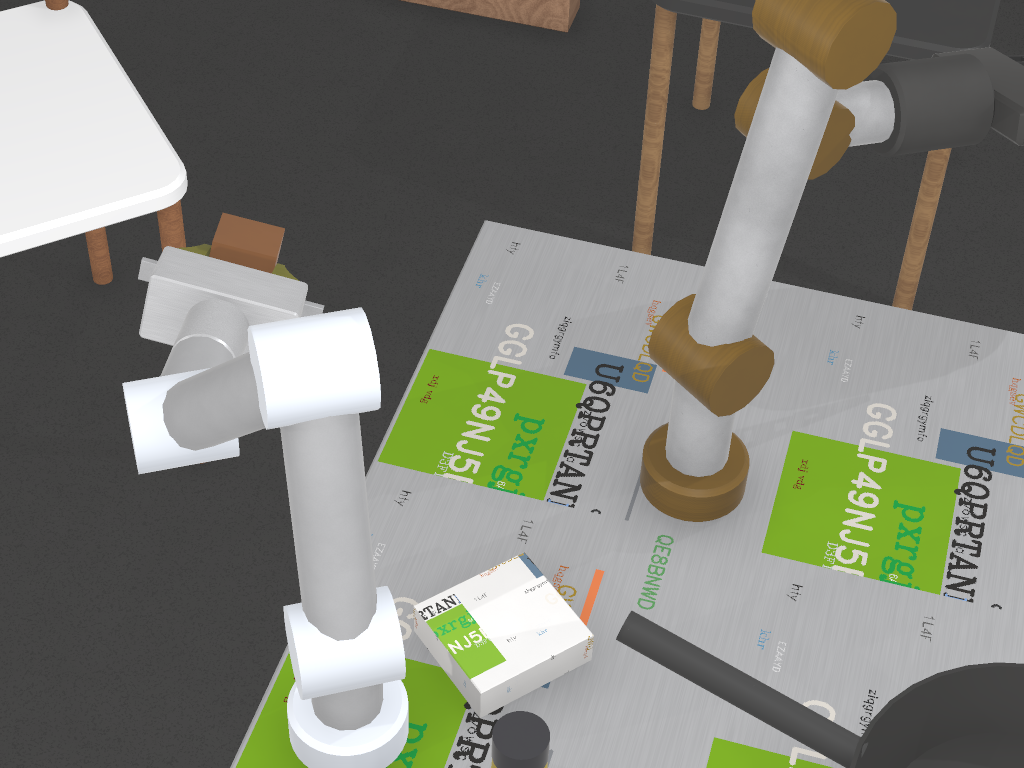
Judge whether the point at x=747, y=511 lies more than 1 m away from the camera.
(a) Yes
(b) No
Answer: a
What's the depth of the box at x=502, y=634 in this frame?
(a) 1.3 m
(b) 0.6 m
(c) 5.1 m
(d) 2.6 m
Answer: a
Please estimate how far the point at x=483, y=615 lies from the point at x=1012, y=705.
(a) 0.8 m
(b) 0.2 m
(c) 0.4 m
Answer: c
